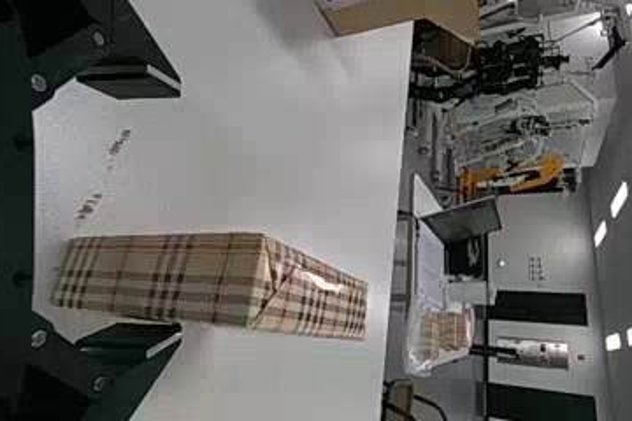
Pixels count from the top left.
Q1. The plaid box located at x=169, y=278 less wide than 60 millimeters?
A1. yes

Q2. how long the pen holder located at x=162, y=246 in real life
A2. I don't see any pen holder in this image.

